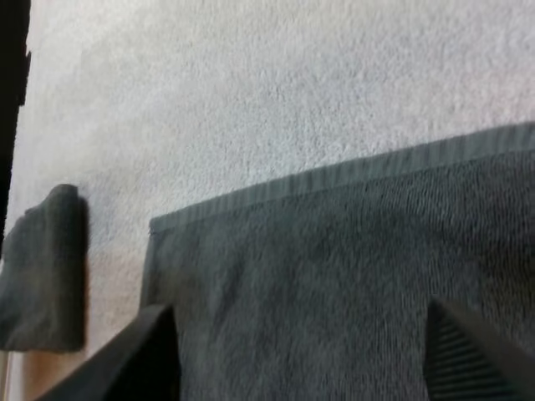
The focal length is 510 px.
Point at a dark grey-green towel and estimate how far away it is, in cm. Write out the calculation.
Pixel: (43, 275)
Endpoints: (41, 349), (44, 200)
Size in pixels = √((44 - 41)² + (349 - 200)²) = 149 px
Actual size ≈ 13.7 cm
Distance from the camera = focal length · actual size / size in pixels = 510 · 13.7 / 149 = 46.9 cm
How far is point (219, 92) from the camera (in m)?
0.362
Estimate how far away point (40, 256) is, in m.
0.472
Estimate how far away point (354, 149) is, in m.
0.270
